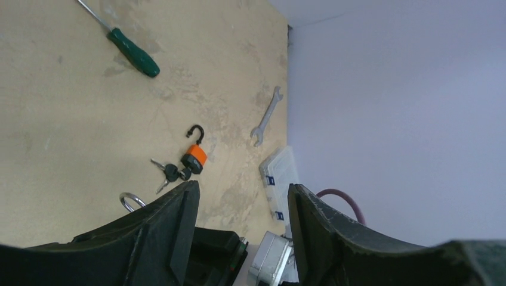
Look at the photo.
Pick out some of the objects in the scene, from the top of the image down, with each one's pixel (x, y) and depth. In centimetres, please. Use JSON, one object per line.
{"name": "green screwdriver", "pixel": [139, 58], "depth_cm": 38.9}
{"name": "metal wrench", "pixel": [258, 131], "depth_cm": 69.3}
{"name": "orange and black padlock", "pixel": [194, 160], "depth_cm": 47.7}

